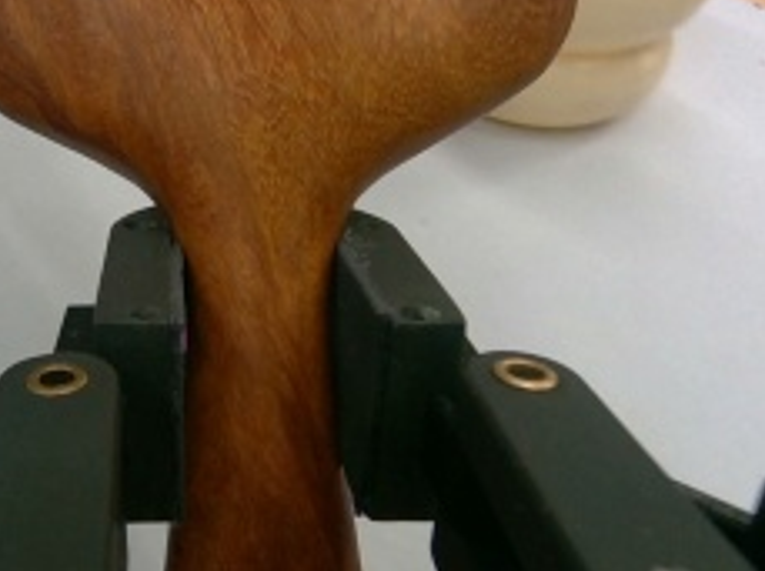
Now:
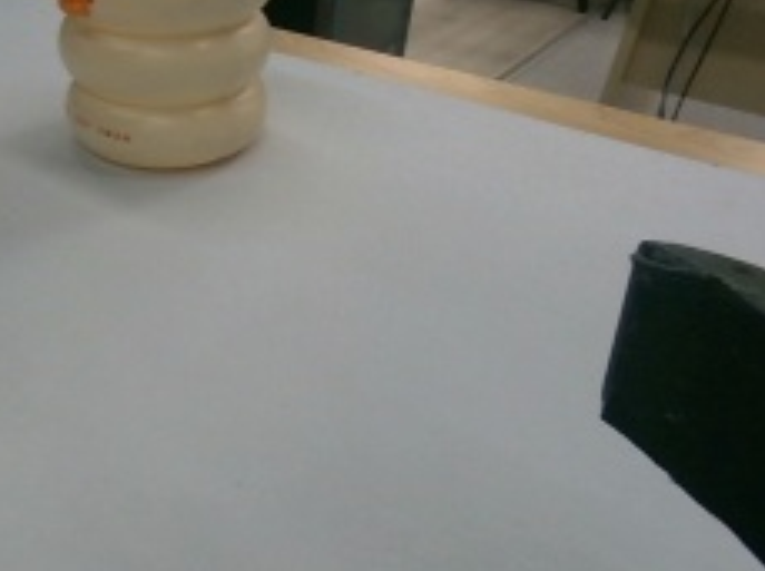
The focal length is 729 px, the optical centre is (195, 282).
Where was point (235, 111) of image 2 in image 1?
[642, 65]
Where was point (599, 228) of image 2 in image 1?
out of view
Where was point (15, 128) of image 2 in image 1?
hidden
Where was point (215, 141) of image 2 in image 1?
[605, 100]
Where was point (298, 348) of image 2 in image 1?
[743, 436]
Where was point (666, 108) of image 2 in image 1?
out of view
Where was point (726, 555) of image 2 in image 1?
out of view
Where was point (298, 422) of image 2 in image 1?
hidden
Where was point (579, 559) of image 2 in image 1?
out of view
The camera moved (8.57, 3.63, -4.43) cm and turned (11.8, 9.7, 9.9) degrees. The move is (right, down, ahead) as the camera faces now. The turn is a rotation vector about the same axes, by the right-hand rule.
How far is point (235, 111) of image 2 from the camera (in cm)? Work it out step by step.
In image 1: (642, 65)
Lens distortion: small
With the camera's turn undone = (642, 65) rotated by (-11.8, -9.7, -9.9) degrees = (446, 177)
Parallax in x = 446 − 235 = 211 px
Pixels from centre = 446 − 195 = 251 px
Depth = (focal length × move right − pixels from centre × move ahead) / parallax = (729 × 8.57 − 251 × (-4.43)) / 211 = (6247.53 − (-1111.93)) / 211 = 7359.46 / 211 = 34.9 cm
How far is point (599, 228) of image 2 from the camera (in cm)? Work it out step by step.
In image 1: out of view, so can't triangulate
Depth by eye ≈ 31.1 cm
